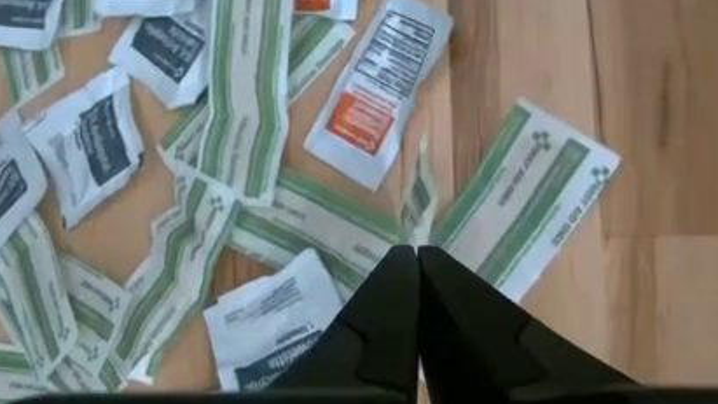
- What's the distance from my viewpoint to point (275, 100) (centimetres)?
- ~21.0 centimetres
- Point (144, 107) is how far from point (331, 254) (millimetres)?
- ~105 millimetres
